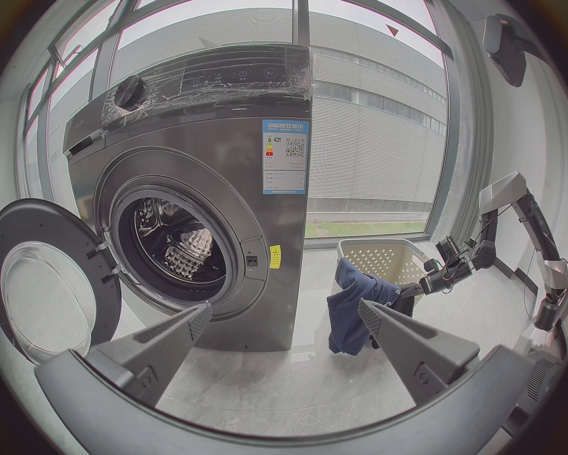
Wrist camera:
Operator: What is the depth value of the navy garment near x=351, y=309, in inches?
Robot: Somewhere near 15.3 inches.
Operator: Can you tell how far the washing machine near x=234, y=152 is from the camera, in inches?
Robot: Roughly 8.1 inches from the viewpoint.
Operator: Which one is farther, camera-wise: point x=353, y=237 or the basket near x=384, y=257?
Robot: Point x=353, y=237 is further.
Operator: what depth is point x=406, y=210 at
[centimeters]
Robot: About 121.7 centimeters.
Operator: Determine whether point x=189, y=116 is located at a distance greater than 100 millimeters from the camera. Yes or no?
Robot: Yes
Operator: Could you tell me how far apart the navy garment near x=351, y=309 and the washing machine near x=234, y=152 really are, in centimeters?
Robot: I'd say 46.4 centimeters.
